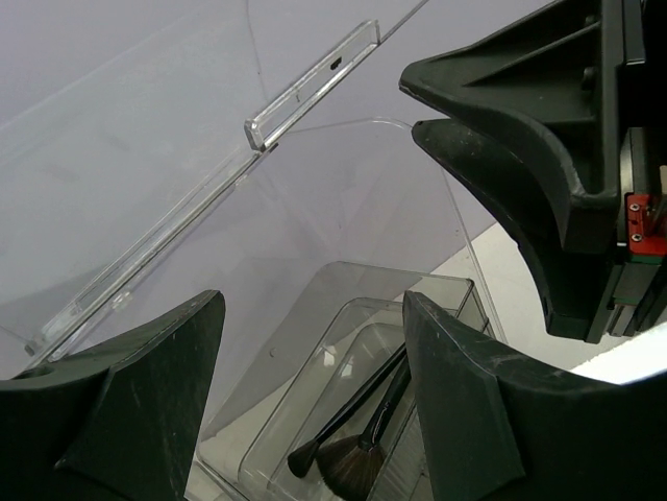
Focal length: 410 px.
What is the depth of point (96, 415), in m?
0.070
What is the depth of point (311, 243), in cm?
42.9
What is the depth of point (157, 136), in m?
0.351
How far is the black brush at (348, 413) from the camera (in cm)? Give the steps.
Real size ≈ 12.9 cm
Endpoints: (291, 471), (395, 367)
Size in pixels = √((395 − 291)² + (471 − 367)²) = 147 px
Depth = focal length × real size / size in pixels = 410 × 12.9 / 147 = 36.0 cm
